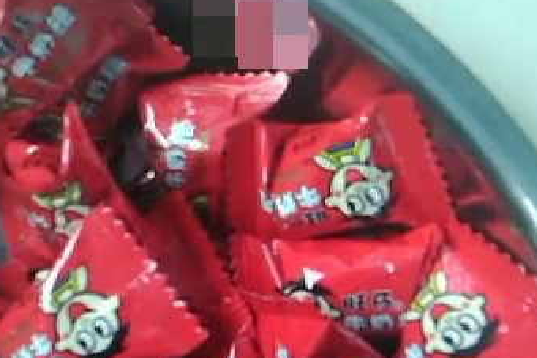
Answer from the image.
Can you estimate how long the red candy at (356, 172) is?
3.8 cm.
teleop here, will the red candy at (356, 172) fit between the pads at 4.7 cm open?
Yes.
